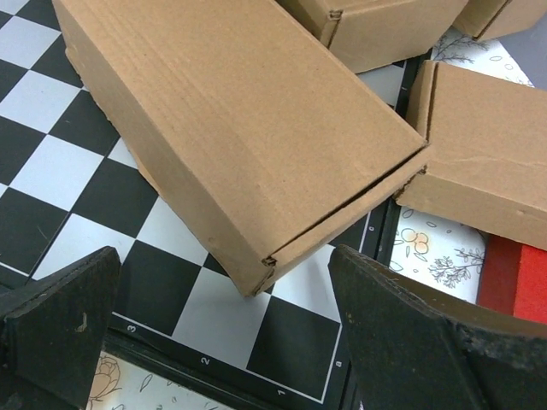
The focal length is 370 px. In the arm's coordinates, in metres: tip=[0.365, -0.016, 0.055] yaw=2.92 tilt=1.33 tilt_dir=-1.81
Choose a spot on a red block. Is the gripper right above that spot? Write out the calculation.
Red block: pixel (532, 279)
Going straight down, the gripper lands at: (223, 257)
Gap right in the image ≈ 0.158 m
Gap up in the image ≈ 0.000 m
Image right, in the arm's axes = (cos(yaw), sin(yaw)) = (cos(2.92), sin(2.92)) = (-0.976, 0.220)
Image up, in the arm's axes = (-sin(yaw), cos(yaw)) = (-0.220, -0.976)
Move = gap right × image right + gap up × image up = 0.158 × (-0.976, 0.220) + 0.000 × (-0.220, -0.976) = (-0.154, 0.035) m
Target = tip + move = (0.365, -0.016) + (-0.154, 0.035) = (0.211, 0.019) m
Length of the move = √((-0.154)² + 0.035²) = 0.158 m
Lined up (within 0.02 m)? 0.158 ≥ 0.02, so no
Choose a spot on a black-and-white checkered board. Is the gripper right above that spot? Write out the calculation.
Black-and-white checkered board: pixel (4, 185)
Going straight down, the gripper lands at: (223, 257)
Gap right in the image ≈ -0.111 m
Gap up in the image ≈ 0.045 m
Image right, in the arm's axes = (cos(yaw), sin(yaw)) = (cos(2.92), sin(2.92)) = (-0.976, 0.220)
Image up, in the arm's axes = (-sin(yaw), cos(yaw)) = (-0.220, -0.976)
Move = gap right × image right + gap up × image up = -0.111 × (-0.976, 0.220) + 0.045 × (-0.220, -0.976) = (0.098, -0.068) m
Target = tip + move = (0.365, -0.016) + (0.098, -0.068) = (0.463, -0.084) m
Length of the move = √(0.098² + (-0.068)²) = 0.119 m
Lined up (within 0.02 m)? 0.119 ≥ 0.02, so no
